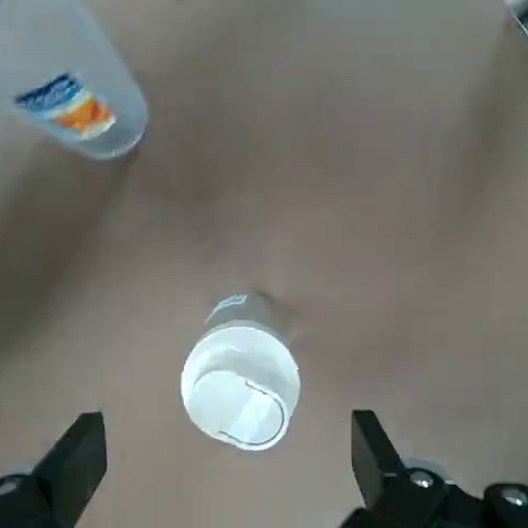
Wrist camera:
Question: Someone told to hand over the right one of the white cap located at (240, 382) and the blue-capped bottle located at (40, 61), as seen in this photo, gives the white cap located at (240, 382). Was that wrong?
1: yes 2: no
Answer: 2: no

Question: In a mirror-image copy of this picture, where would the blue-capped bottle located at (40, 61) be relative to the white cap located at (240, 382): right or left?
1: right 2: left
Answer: 1: right

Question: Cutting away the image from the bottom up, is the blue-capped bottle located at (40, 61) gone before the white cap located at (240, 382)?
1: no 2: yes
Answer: 1: no

